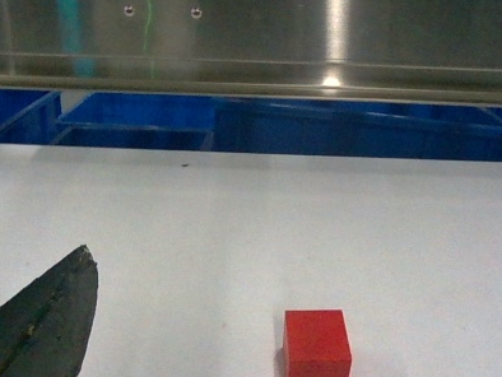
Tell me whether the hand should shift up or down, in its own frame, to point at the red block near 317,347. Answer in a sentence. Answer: To aim directly at the red block near 317,347, the end effector must shift, in its own frame, down.
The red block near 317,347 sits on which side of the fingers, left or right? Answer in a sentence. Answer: To center on the red block near 317,347, the arm must translate right.
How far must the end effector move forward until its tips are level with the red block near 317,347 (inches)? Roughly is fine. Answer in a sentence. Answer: Moving straight along its axis, the tool tip reaches the level of the red block near 317,347 after 5 inches.
